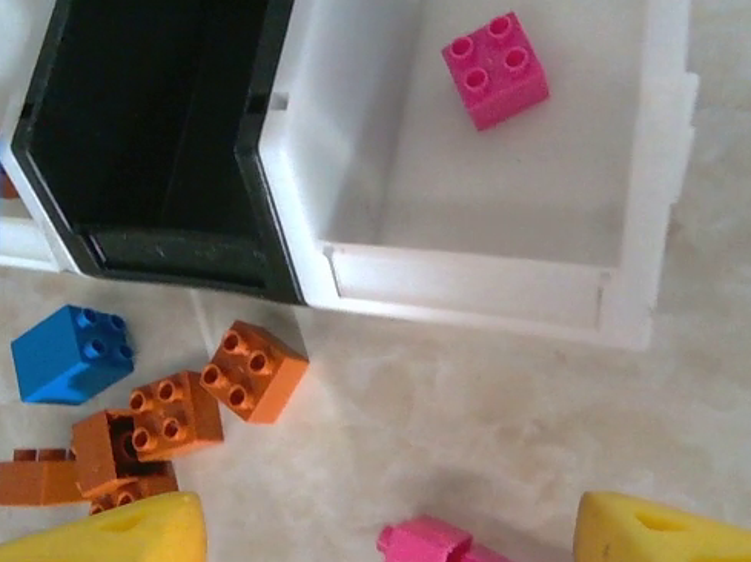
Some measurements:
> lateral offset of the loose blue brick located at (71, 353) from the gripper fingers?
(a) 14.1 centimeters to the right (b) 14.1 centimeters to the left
b
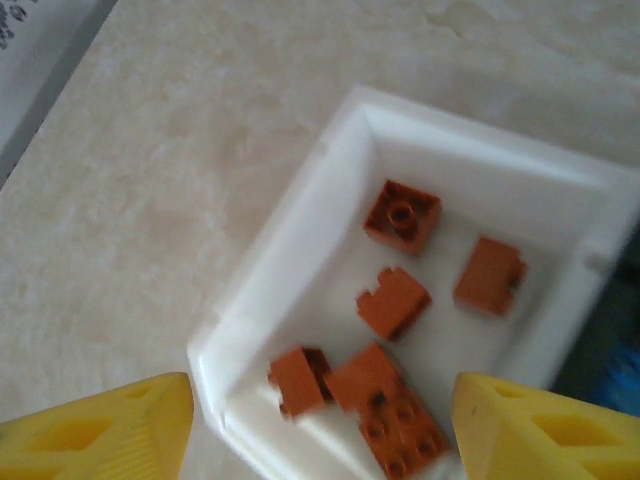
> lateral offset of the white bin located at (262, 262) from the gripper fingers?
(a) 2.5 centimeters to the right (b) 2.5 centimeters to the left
b
